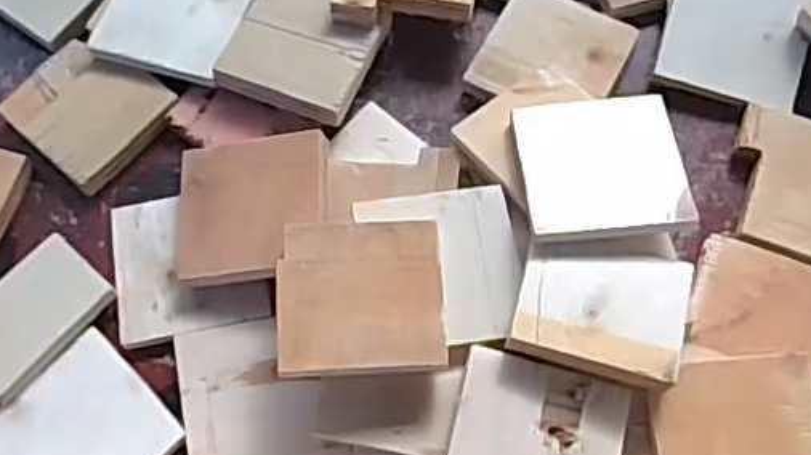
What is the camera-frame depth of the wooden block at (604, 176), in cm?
53.3
